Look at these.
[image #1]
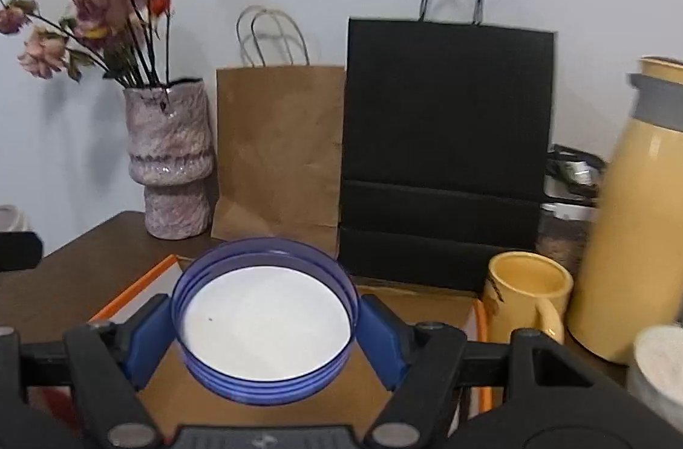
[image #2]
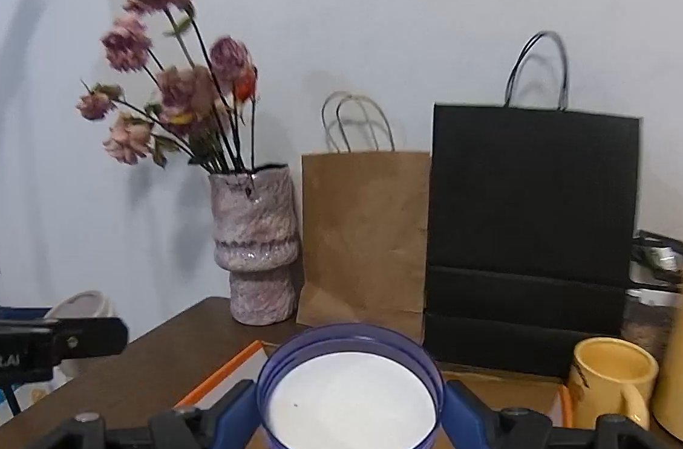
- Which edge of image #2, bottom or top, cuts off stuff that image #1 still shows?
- Bottom.
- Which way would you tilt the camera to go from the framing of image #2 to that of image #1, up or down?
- Down.
